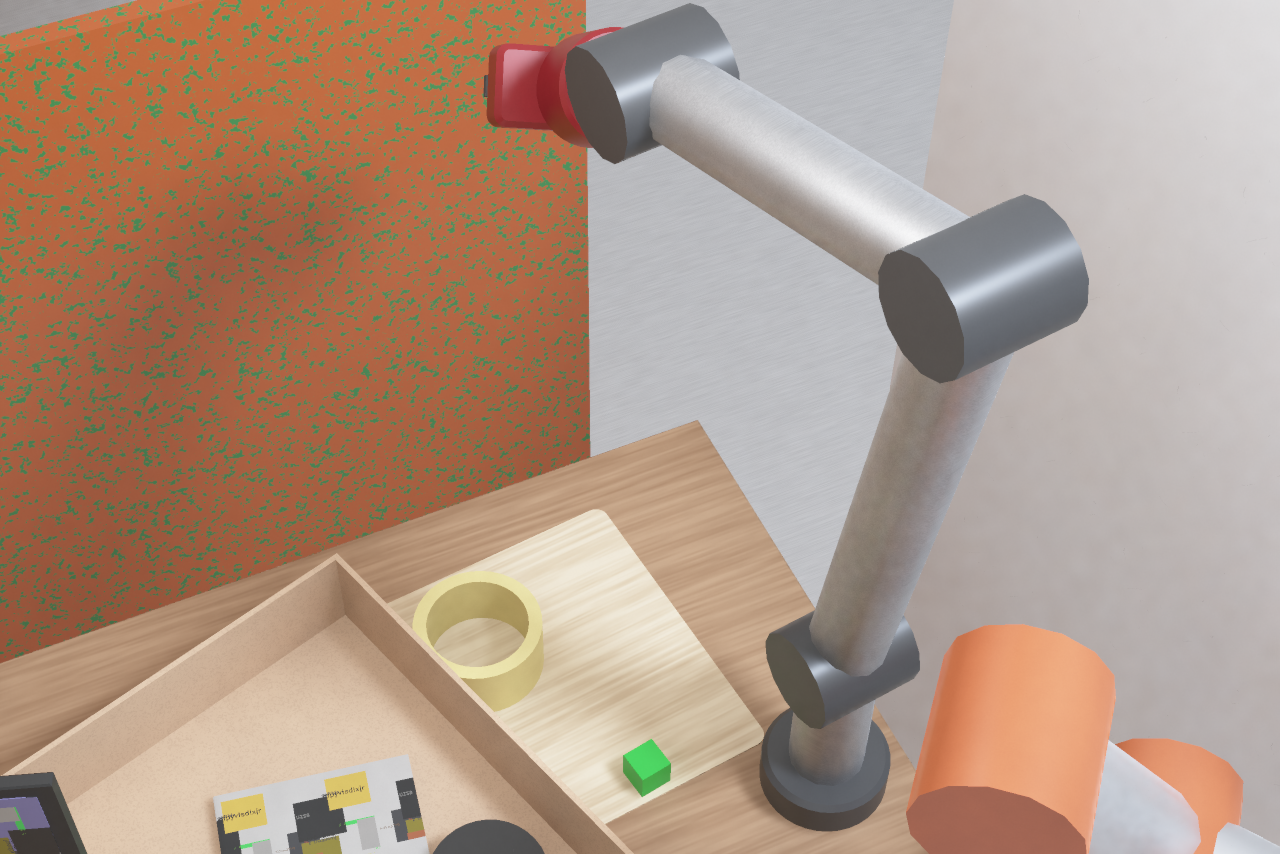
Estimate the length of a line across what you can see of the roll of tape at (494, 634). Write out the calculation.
Actual size ≈ 10.3 cm
Opposite edges: (441, 581), (538, 678)
Size in pixels = √((538 − 441)² + (678 − 581)²) = 137 px
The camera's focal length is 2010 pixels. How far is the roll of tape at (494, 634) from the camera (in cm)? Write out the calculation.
Depth = focal length × actual size ÷ size in pixels = 2010 × 10.3 ÷ 137 = 151.1 cm
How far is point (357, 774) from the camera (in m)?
1.45
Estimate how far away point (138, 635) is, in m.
1.54
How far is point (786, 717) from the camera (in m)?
1.46
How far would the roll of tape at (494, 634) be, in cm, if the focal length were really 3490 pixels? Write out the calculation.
Depth = focal length × actual size ÷ size in pixels = 3490 × 10.3 ÷ 137 = 262.4 cm
